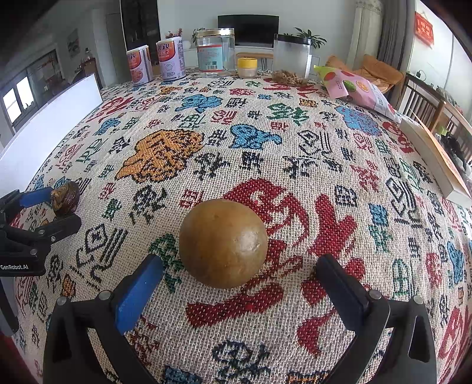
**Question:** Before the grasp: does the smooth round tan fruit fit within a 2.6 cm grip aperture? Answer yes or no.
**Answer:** No.

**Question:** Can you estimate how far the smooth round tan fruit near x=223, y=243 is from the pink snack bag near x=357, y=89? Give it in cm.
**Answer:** They're about 38.1 cm apart.

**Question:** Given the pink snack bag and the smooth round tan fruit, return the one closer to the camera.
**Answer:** It's the smooth round tan fruit.

